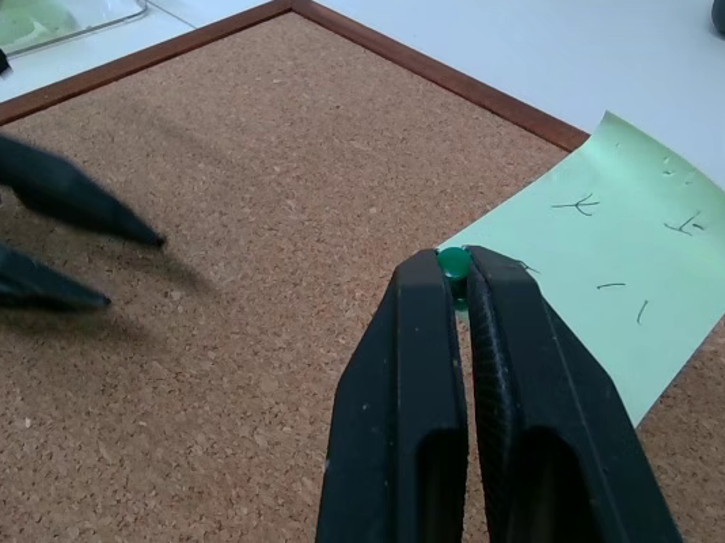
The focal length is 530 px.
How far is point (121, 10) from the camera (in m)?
0.38
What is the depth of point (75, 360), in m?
0.18
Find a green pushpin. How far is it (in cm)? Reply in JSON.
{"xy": [454, 261], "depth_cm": 9.7}
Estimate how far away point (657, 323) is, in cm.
17.1
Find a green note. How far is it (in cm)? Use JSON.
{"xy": [592, 238], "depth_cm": 16.5}
